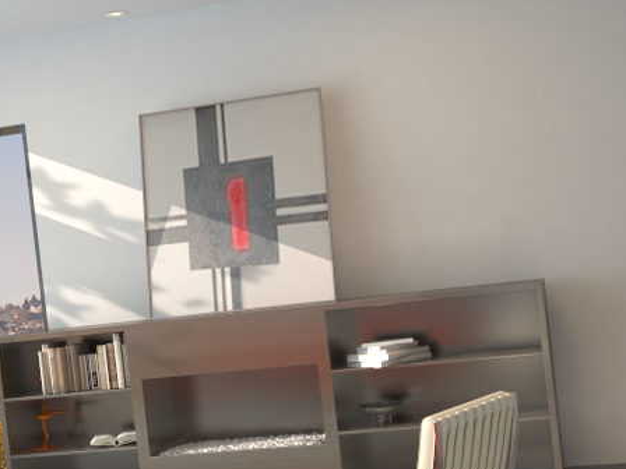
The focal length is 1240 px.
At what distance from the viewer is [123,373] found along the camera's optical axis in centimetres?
756

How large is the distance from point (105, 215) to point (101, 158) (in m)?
0.38

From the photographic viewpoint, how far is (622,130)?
7569 millimetres

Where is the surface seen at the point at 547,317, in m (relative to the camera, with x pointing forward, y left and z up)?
(7.21, -1.34, -0.48)

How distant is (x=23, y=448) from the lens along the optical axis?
25.7 ft

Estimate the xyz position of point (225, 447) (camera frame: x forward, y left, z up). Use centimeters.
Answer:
(738, 52, -128)

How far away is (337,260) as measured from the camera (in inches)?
312

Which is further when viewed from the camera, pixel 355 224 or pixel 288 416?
pixel 355 224

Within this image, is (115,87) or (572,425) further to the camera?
(115,87)

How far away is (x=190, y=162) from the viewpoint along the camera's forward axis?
7.91m

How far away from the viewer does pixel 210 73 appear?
8.08 m

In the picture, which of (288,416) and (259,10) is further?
(259,10)

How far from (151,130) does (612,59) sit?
2876mm

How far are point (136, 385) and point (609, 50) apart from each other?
11.4 feet

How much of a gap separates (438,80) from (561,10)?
2.71 feet

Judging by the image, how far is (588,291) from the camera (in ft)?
25.0

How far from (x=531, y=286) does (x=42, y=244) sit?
334 centimetres

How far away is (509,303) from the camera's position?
7.55 metres

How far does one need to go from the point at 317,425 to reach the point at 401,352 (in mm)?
652

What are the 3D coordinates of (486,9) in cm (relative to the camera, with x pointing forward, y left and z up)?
(773, -105, 137)

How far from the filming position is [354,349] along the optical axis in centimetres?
774
